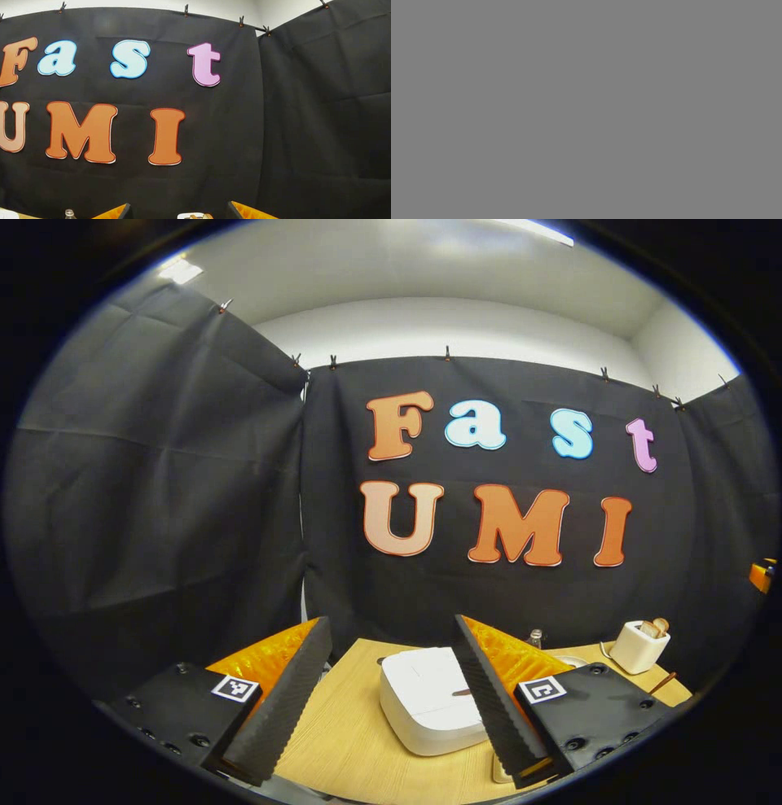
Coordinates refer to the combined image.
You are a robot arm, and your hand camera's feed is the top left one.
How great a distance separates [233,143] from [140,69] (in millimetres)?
630

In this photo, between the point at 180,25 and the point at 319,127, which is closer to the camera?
the point at 319,127

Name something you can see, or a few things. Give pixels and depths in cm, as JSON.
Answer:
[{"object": "little bottle", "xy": [69, 218], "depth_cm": 43.5}]

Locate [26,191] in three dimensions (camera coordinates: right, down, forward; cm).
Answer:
(-84.0, 46.2, 59.6)

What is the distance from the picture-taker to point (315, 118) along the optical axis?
2.521 feet

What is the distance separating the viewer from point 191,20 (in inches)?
40.43

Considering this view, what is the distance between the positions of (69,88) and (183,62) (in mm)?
577

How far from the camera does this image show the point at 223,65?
1.04 m

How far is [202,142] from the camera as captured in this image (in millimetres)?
931

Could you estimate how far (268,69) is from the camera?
3.648 feet

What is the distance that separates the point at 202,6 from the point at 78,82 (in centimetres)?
120.2

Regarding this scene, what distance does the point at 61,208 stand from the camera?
651 mm

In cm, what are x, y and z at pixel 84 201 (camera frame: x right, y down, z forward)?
(-51.8, 49.7, 70.2)

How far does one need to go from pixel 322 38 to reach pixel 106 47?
42.90 inches

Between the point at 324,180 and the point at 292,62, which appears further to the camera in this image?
the point at 292,62

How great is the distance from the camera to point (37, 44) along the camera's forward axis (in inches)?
27.44

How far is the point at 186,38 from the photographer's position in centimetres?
99.1

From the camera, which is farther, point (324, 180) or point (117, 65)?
point (117, 65)
